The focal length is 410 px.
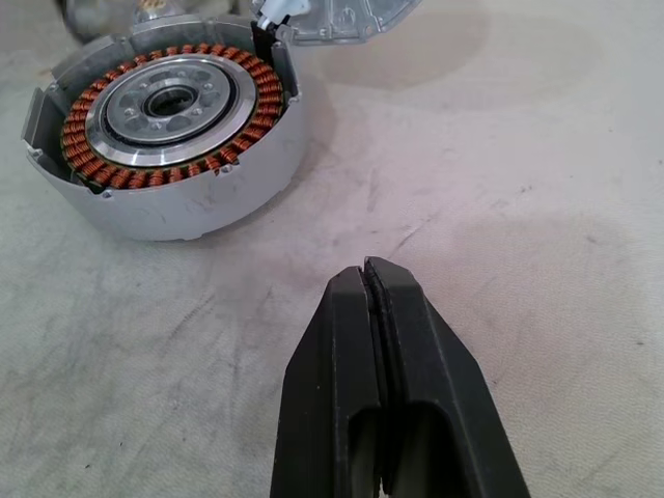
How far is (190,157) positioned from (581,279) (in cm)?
12.5

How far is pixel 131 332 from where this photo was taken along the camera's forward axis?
0.12m

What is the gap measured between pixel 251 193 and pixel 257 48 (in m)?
0.07

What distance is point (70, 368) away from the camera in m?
0.12

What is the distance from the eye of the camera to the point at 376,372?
62mm

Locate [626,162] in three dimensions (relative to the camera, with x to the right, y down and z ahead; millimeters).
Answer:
(104, -30, 140)

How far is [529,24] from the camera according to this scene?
0.597 feet

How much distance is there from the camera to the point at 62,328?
124 mm

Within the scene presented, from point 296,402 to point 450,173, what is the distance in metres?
0.11

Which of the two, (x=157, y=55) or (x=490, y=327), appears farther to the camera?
(x=157, y=55)

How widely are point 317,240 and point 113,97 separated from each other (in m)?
0.09

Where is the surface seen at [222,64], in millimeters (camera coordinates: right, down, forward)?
(-39, -69, 151)

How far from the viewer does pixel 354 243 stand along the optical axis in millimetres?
134

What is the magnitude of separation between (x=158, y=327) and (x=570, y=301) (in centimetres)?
12.1

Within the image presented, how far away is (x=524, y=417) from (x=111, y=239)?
13.8 cm

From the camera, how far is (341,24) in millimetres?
149

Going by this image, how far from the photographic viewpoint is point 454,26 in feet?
0.62

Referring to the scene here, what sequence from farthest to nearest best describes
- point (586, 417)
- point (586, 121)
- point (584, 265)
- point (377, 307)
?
point (586, 121)
point (584, 265)
point (586, 417)
point (377, 307)

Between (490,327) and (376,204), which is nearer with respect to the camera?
(490,327)

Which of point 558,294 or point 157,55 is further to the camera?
point 157,55

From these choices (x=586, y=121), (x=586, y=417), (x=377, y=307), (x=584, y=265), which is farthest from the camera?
(x=586, y=121)

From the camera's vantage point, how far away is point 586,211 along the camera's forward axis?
132 millimetres

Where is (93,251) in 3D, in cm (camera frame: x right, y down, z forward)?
(-8.0, 0.1, 13.8)
